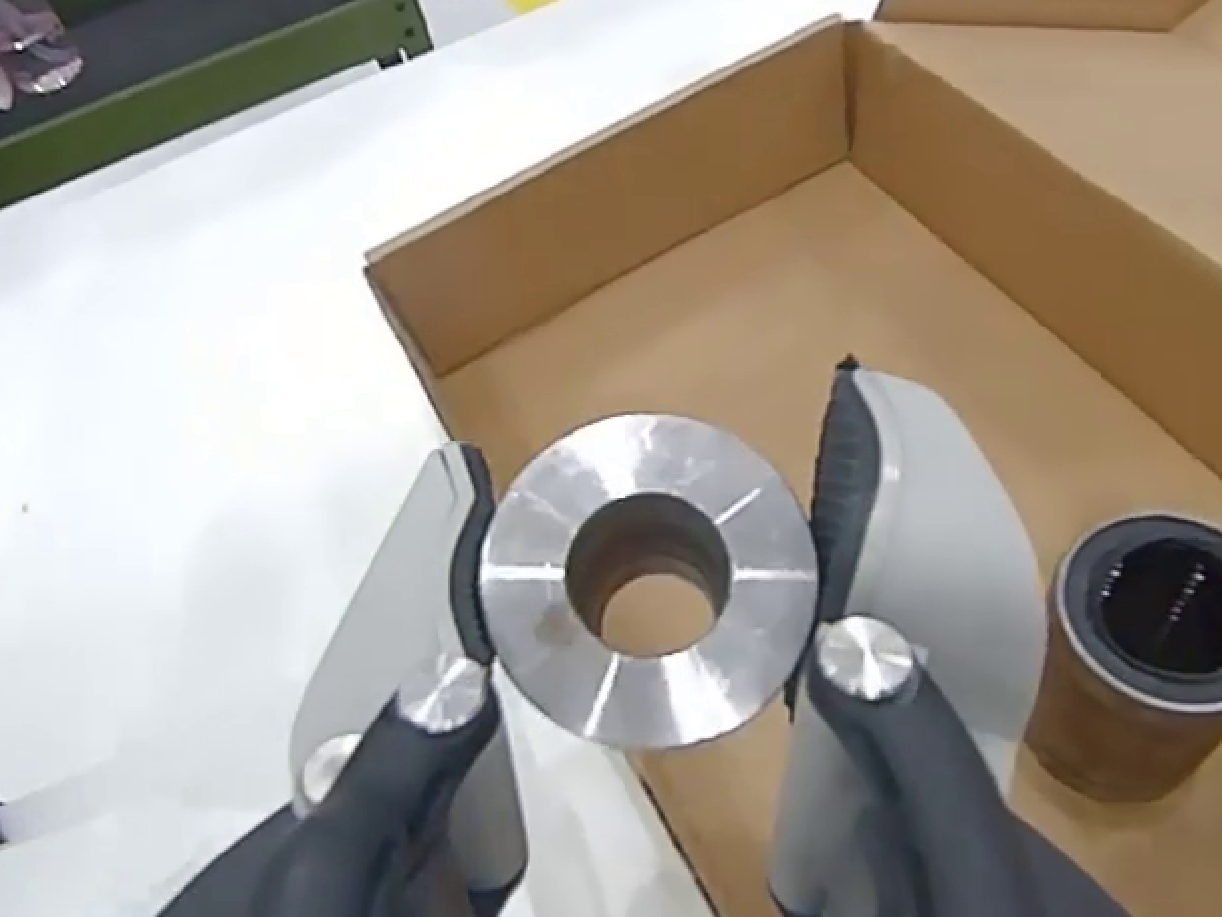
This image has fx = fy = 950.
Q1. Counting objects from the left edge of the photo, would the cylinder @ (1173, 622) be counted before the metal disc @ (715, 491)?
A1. no

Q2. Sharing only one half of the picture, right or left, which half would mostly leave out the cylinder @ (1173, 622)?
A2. left

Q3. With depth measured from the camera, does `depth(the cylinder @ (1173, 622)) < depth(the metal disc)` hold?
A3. no

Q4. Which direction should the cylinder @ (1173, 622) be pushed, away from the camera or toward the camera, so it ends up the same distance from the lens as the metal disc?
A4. toward the camera

